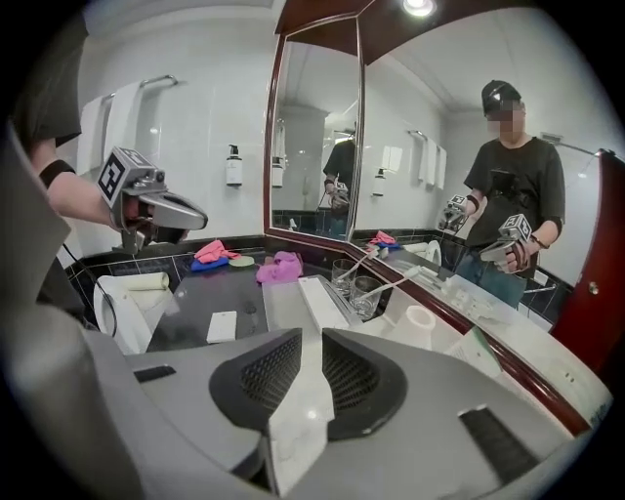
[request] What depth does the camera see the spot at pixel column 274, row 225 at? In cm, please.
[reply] approximately 66.7 centimetres
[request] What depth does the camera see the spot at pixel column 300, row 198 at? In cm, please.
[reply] approximately 79.4 centimetres
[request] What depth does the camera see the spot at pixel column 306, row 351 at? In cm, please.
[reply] approximately 24.5 centimetres
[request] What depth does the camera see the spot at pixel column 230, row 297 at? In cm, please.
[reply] approximately 39.8 centimetres
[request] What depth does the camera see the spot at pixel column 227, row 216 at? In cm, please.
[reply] approximately 58.4 centimetres
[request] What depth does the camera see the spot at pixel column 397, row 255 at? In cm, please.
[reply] approximately 81.5 centimetres
